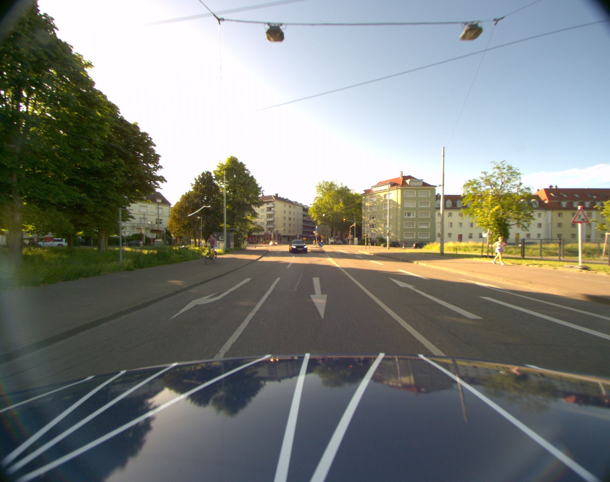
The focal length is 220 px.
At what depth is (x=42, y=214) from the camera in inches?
522

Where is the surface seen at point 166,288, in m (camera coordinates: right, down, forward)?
(-4.77, 1.64, 7.63)

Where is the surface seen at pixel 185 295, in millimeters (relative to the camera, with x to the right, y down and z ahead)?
(-3917, 1802, 7265)

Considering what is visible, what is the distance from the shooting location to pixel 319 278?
10674 millimetres

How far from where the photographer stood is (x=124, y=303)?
5909mm

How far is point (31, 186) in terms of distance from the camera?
11359 mm

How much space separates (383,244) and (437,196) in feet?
90.8

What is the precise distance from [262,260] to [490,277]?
14838 mm

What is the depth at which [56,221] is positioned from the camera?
1222 centimetres

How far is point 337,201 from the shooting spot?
7203cm

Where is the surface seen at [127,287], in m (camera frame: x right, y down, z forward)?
(-6.13, 1.60, 7.70)

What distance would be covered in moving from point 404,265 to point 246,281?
1272 centimetres

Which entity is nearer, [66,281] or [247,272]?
[66,281]

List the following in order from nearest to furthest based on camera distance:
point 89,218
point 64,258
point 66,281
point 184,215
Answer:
point 66,281 → point 64,258 → point 89,218 → point 184,215

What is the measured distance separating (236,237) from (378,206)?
47.0 meters

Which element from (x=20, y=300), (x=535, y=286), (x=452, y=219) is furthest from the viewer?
(x=452, y=219)

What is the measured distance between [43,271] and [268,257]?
15.2 m

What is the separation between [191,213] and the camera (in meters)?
33.6

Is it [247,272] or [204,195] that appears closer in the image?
[247,272]

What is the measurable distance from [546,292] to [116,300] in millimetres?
13781

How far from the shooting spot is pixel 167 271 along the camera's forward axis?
11.1m

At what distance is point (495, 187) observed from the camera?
38670 mm

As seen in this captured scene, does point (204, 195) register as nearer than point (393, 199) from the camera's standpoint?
Yes
